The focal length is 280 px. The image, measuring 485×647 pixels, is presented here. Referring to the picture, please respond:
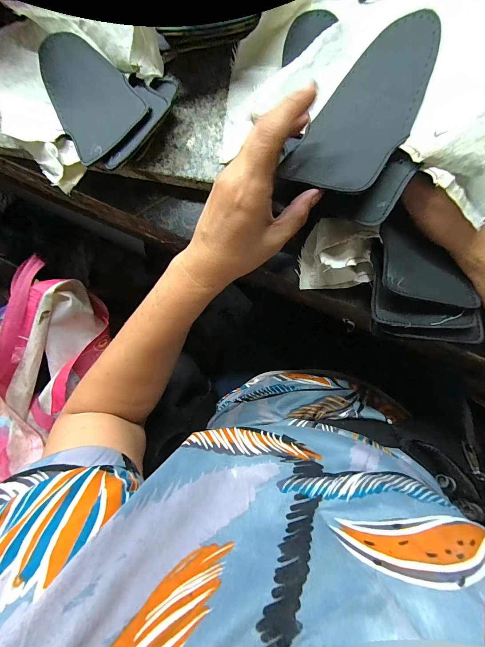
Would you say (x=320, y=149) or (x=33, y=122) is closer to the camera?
(x=320, y=149)

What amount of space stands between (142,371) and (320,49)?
1.128ft

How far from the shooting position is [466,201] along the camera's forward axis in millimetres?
207

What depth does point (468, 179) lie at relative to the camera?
204mm

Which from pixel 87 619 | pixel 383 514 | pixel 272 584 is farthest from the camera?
pixel 383 514

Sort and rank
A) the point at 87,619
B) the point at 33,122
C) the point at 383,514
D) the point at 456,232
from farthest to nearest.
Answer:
the point at 33,122 > the point at 456,232 > the point at 383,514 > the point at 87,619

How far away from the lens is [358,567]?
7.02 inches

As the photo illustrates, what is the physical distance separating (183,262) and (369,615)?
0.25 metres

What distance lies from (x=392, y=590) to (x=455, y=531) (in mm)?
61

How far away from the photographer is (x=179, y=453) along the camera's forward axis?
8.63 inches

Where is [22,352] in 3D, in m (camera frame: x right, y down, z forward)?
(-0.342, 0.045, 0.439)

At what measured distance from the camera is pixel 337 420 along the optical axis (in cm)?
31.7

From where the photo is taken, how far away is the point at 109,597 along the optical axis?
132 mm

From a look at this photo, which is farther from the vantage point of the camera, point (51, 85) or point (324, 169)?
point (51, 85)

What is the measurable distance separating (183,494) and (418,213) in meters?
0.28

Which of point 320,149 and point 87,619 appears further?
point 320,149

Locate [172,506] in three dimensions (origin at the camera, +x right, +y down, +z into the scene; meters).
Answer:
(-0.045, 0.117, 0.180)

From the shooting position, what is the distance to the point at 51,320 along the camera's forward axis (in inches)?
17.43

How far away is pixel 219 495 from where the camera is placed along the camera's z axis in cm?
20.0

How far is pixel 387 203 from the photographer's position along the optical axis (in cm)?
21.7

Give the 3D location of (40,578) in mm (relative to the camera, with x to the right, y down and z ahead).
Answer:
(-96, 121, 134)

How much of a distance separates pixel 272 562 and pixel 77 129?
393 millimetres

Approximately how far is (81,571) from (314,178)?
0.29 meters
